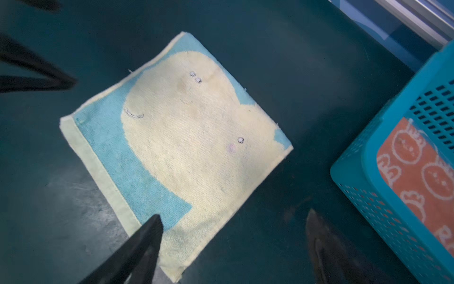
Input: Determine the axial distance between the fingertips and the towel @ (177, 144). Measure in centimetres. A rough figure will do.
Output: Roughly 14 cm ahead of the tips.
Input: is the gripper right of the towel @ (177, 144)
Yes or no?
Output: yes
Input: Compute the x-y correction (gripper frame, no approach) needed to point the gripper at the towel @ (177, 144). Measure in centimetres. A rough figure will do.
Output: The gripper should go 7 cm to the left and 3 cm down.
